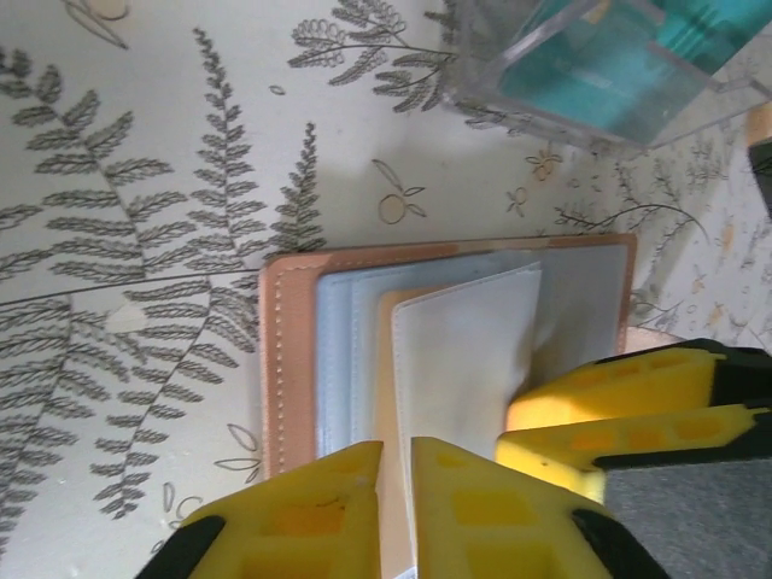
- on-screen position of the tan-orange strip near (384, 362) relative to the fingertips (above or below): above
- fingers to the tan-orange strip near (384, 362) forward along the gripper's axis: 4 cm
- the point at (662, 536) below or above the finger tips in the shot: below
